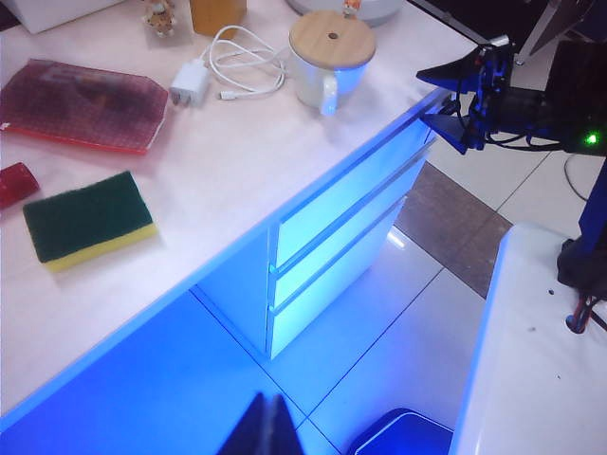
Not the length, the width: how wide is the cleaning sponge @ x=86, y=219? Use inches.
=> Roughly 2.8 in.
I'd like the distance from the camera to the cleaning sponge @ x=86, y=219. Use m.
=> Roughly 0.410 m.
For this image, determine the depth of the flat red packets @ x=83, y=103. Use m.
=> Roughly 0.480 m.
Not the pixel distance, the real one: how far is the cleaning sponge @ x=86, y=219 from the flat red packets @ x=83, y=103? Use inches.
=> Roughly 6.0 in.
